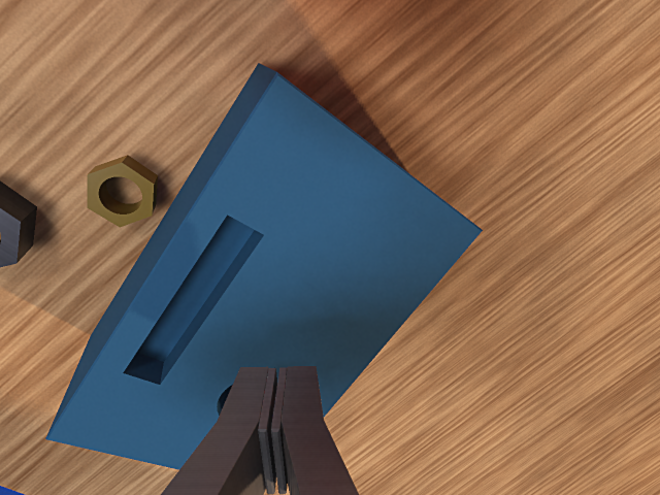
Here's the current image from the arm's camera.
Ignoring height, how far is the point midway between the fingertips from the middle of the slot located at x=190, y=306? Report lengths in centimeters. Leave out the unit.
2.8
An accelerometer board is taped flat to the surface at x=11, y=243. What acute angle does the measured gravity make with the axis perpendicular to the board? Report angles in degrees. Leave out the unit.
0
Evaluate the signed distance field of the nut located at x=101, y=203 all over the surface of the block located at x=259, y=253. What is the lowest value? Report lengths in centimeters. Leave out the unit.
0.4
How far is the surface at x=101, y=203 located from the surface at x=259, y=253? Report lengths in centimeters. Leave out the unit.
6.1
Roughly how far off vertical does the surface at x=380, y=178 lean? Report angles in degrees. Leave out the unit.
90
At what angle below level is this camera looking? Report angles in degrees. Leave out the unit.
60
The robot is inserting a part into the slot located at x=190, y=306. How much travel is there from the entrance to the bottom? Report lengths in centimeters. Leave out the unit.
1.0
